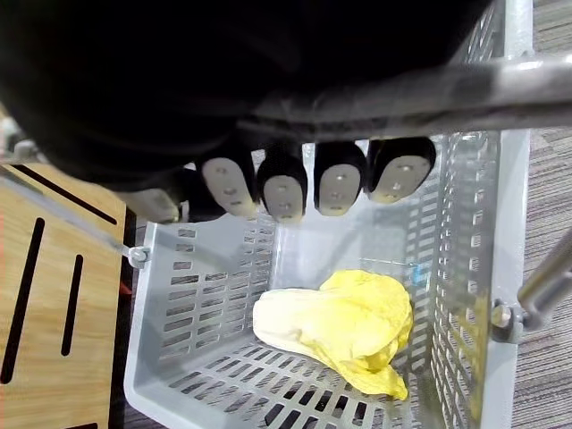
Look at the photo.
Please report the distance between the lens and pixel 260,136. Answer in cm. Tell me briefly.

From the lens, pixel 260,136 is about 6.9 cm away.

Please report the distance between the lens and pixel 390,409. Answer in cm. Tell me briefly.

From the lens, pixel 390,409 is about 24.0 cm away.

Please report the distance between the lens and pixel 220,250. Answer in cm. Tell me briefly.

From the lens, pixel 220,250 is about 30.4 cm away.

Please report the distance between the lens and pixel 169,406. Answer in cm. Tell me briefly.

From the lens, pixel 169,406 is about 24.0 cm away.

